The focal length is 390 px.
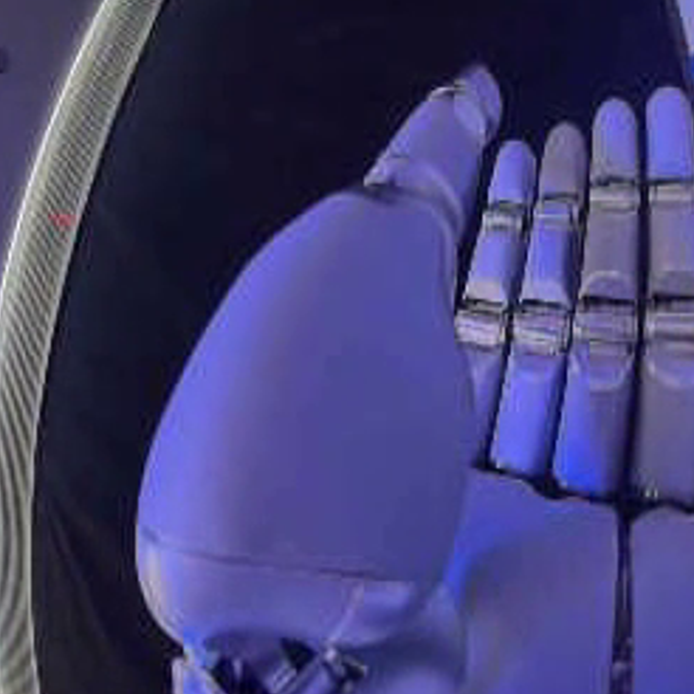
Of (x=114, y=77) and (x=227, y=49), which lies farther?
(x=114, y=77)

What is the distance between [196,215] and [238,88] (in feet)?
0.909

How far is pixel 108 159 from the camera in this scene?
1.168 metres

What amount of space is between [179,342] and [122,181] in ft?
1.889

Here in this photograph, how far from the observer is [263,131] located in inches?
30.72

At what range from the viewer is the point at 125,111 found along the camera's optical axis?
1.164 metres

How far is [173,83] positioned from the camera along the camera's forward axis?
40.06 inches

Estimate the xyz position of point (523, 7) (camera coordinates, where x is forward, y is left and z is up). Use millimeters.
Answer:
(513, -311, 489)

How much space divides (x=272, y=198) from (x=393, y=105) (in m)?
0.289

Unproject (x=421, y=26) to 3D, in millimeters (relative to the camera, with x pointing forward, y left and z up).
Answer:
(610, -133, 495)

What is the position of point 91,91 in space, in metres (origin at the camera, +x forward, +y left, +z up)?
(1.104, 0.978, 0.673)

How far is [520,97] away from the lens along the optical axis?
0.512 meters

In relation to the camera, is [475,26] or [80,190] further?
[80,190]

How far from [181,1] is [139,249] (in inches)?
31.39

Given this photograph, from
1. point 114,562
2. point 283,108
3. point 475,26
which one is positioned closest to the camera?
point 475,26

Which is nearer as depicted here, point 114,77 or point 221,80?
point 221,80

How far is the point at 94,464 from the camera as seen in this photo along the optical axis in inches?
40.74

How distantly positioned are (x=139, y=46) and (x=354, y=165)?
1.203 m

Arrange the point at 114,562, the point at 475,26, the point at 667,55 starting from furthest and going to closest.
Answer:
the point at 114,562 → the point at 475,26 → the point at 667,55

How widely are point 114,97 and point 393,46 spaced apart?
1154mm

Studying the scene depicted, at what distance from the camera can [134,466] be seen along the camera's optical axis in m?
0.934

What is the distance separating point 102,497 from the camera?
100.5cm

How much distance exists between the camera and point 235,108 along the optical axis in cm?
84.1
